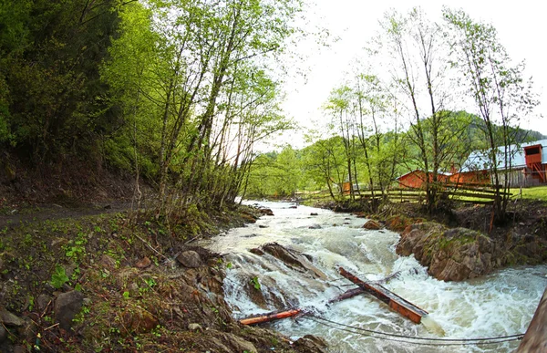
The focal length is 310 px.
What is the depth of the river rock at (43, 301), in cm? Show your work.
Edge pixels: (43, 293), (43, 309)
Physical size ≈ 23.6 cm
Size in the image = 309 - 293 = 16 px
Depth = focal length · physical size / size in the image = 310 · 23.6 / 16 = 457.2 cm
